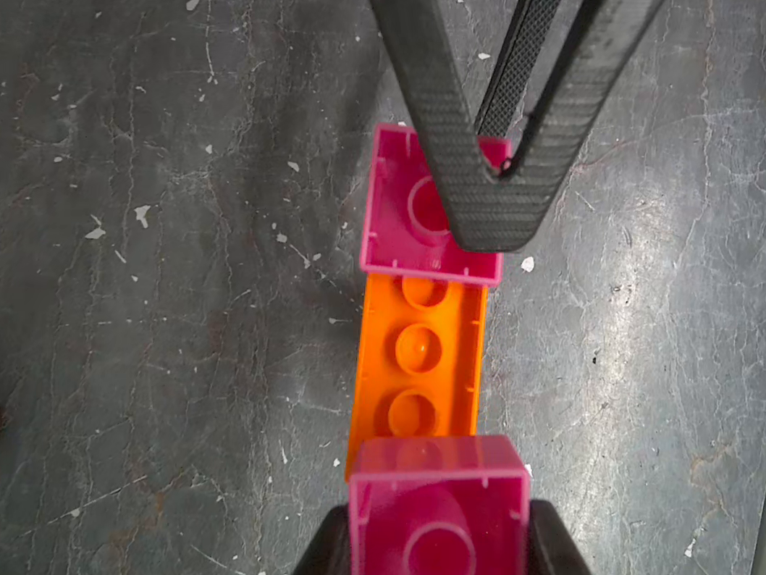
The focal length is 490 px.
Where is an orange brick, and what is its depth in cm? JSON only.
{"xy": [424, 316], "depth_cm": 10.7}
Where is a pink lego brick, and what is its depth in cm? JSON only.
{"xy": [439, 494], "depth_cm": 8.0}
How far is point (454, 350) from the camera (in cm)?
10.8
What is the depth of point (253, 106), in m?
0.26
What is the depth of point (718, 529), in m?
0.25
